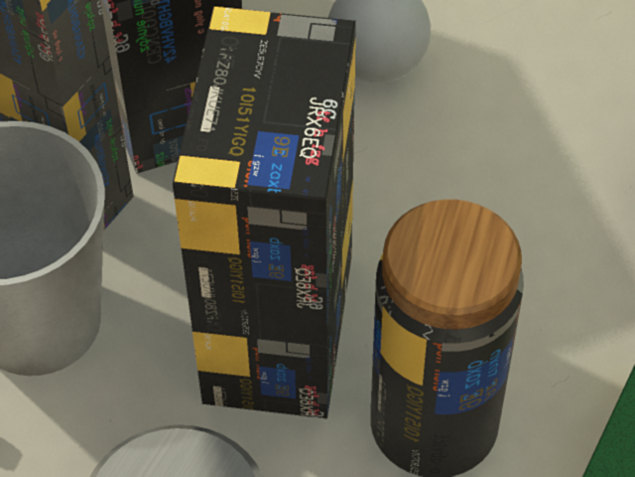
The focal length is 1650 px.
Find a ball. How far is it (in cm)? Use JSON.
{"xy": [386, 36], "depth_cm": 86.8}
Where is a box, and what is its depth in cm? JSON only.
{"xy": [268, 208], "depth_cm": 65.4}
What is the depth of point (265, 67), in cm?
68.2
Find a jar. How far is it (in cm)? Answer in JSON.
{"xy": [444, 336], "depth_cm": 66.8}
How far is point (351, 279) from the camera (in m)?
0.839
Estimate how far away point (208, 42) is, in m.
0.690
